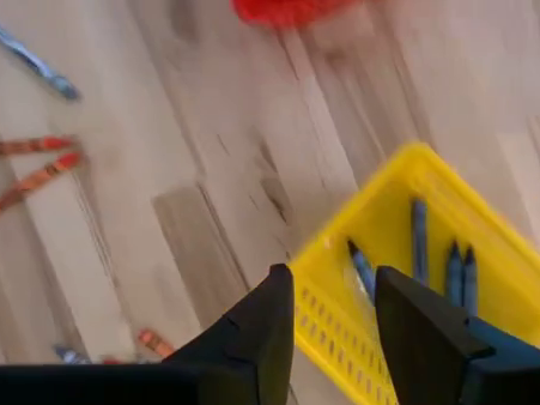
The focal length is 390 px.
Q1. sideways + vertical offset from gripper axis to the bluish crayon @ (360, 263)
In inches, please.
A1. Right 1.0 inches, then down 2.2 inches.

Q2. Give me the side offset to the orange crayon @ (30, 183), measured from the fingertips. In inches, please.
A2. Left 8.0 inches.

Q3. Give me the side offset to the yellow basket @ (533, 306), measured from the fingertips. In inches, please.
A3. Right 5.0 inches.

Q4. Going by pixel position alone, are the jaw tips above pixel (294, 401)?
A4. Yes.

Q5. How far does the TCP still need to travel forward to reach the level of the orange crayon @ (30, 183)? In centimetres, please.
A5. 16.4 centimetres.

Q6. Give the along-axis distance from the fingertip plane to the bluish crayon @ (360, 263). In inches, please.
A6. 4.7 inches.

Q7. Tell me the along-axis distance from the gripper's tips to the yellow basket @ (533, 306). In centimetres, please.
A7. 10.3 centimetres.

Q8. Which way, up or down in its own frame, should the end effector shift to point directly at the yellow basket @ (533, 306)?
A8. Down.

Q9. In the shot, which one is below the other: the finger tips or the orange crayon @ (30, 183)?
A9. The finger tips.

